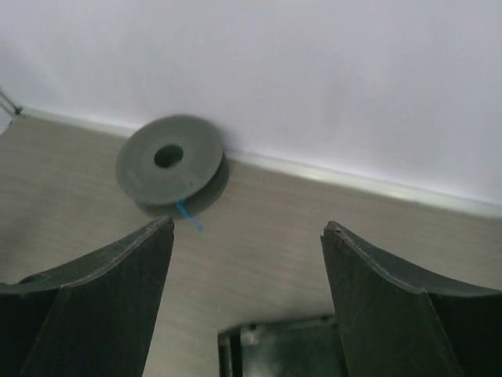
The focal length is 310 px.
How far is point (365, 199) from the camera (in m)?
0.538
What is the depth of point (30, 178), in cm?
65.3
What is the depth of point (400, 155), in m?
0.498
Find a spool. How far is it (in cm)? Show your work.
Position in the image: (171, 162)
Edges: (119, 184), (222, 151)
Apparent size = sqrt((222 - 119)^2 + (184 - 151)^2) = 108 px
Real size: about 19.0 cm
Depth = focal length * real size / apparent size = 310 * 19.0 / 108 = 54.5 cm
